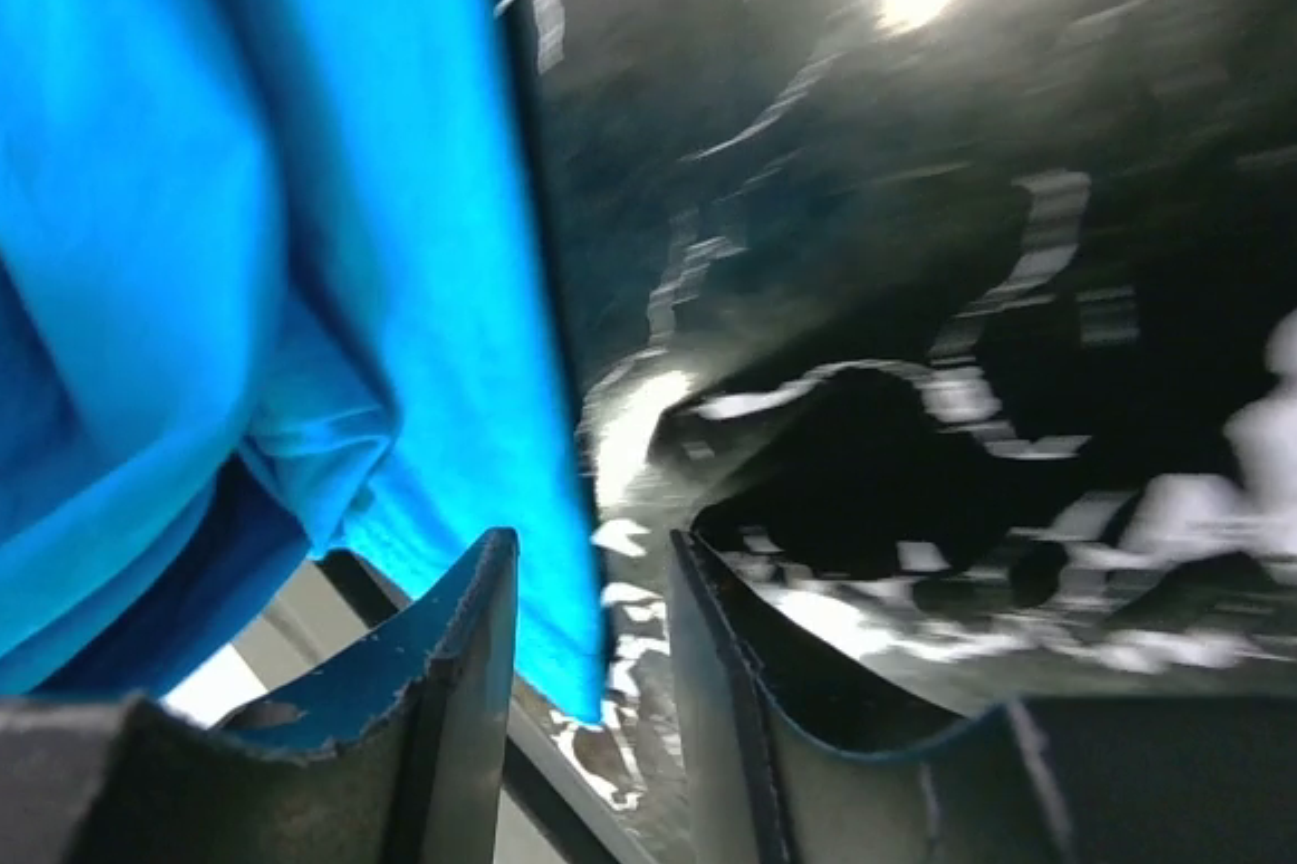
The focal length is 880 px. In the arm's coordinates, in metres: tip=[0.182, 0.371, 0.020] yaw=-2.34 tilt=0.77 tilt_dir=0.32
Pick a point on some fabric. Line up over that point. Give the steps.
Fabric: pixel (197, 130)
Spot straight below the gripper: (631, 520)
Offset right in the image ≈ -0.085 m
Offset up in the image ≈ 0.060 m
Image right, in the arm's axes = (cos(yaw), sin(yaw)) = (cos(-2.34), sin(-2.34)) = (-0.696, -0.718)
Image up, in the arm's axes = (-sin(yaw), cos(yaw)) = (0.718, -0.696)
Move = offset right × image right + offset up × image up = -0.085 × (-0.696, -0.718) + 0.060 × (0.718, -0.696) = (0.102, 0.019) m
Goal = tip + move = (0.182, 0.371) + (0.102, 0.019) = (0.284, 0.390) m
Distance to move = √(0.102² + 0.019²) = 0.104 m
Lined up already (within 0.02 m)? 0.104 ≥ 0.02, so no
